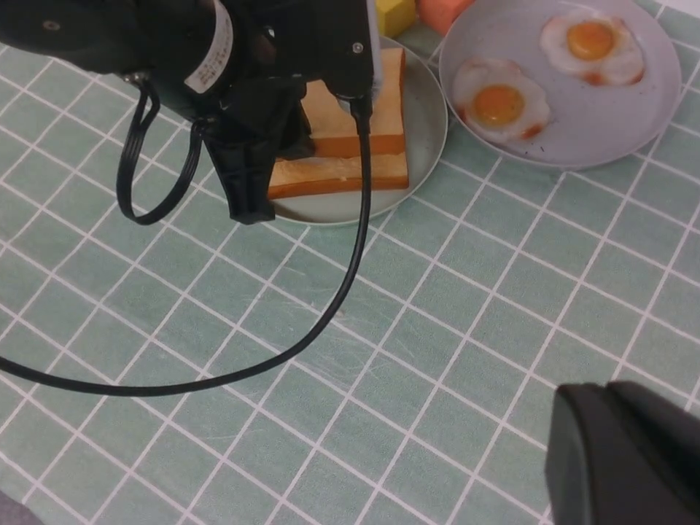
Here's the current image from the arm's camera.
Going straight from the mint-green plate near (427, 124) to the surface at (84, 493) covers 381mm.
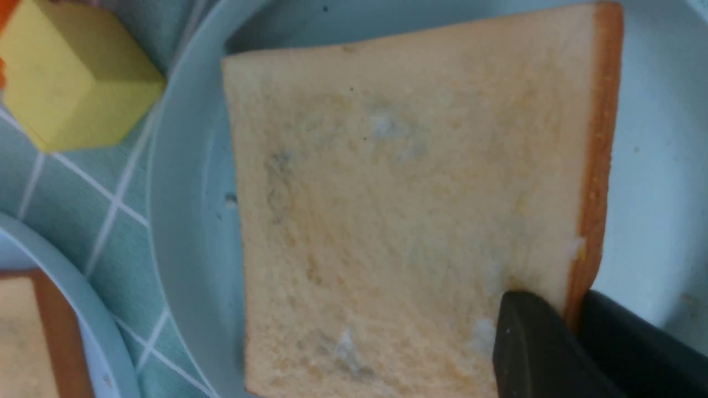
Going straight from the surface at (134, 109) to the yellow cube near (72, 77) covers 26mm.
